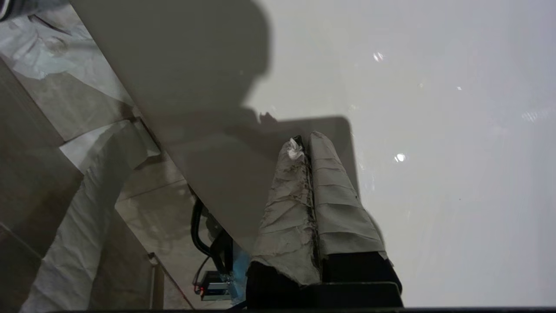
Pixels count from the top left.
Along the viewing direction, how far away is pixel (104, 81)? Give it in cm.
Around 62.8 cm
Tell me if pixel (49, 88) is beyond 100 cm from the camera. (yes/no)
No
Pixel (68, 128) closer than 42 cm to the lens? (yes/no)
No
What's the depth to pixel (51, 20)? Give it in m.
Around 0.545 m
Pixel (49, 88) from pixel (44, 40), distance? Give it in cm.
Around 10.2 cm
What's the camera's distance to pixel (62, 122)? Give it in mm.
Around 641 mm
